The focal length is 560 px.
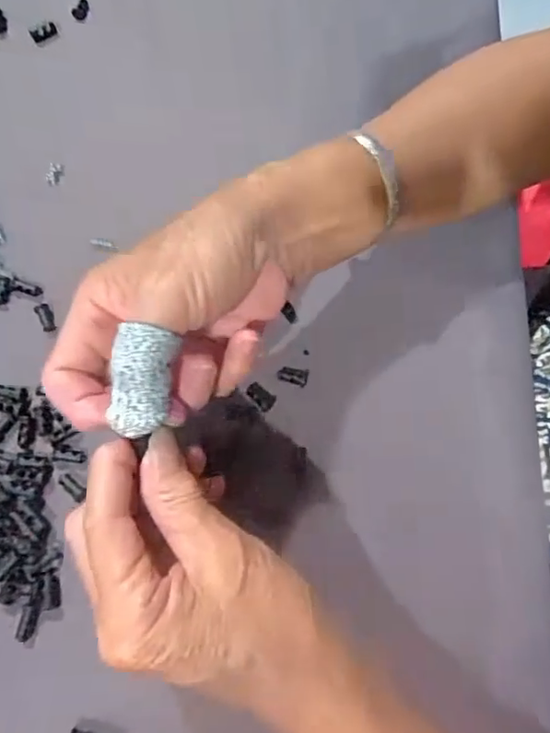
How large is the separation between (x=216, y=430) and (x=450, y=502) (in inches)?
5.17

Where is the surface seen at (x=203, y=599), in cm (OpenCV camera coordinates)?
(-2.5, 8.2, 19.7)

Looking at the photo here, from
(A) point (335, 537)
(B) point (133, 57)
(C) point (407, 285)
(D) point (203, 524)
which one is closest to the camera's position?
(D) point (203, 524)

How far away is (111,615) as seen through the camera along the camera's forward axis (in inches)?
7.55

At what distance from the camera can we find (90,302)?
241 mm

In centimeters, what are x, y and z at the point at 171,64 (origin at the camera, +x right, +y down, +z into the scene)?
(-8.8, -26.0, 49.0)

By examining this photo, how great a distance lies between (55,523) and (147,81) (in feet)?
1.295

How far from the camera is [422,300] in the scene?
1.048ft

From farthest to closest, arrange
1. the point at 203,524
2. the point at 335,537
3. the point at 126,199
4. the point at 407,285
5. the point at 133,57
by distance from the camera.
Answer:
1. the point at 126,199
2. the point at 133,57
3. the point at 407,285
4. the point at 335,537
5. the point at 203,524

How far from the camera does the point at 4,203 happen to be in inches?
23.26

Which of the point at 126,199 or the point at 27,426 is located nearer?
the point at 27,426

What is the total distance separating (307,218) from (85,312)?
0.106 metres

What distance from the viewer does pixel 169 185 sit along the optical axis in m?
0.601

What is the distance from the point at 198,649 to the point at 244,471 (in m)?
0.110

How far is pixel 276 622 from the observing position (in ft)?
0.646

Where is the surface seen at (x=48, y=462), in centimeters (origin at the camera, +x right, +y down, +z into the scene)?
(-11.8, 5.1, 29.6)

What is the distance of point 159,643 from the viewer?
0.622ft

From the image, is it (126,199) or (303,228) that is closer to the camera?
(303,228)

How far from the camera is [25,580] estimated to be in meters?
0.274

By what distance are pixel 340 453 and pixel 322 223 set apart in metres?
0.122

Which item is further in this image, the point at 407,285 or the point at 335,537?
the point at 407,285

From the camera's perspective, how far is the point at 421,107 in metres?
0.294

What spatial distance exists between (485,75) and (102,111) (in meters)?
0.365
